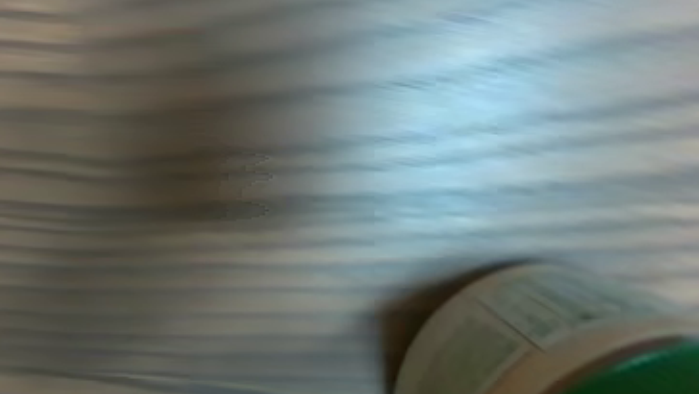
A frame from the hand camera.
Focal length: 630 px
is the point at <669, 354> nearer to camera compared to the point at <586, 79> Answer: yes
Would you say the point at <651, 246> or the point at <440, 358> is farther from the camera? Answer: the point at <651, 246>
What's the range from the camera to the point at <192, 233>? Answer: 14.1 cm
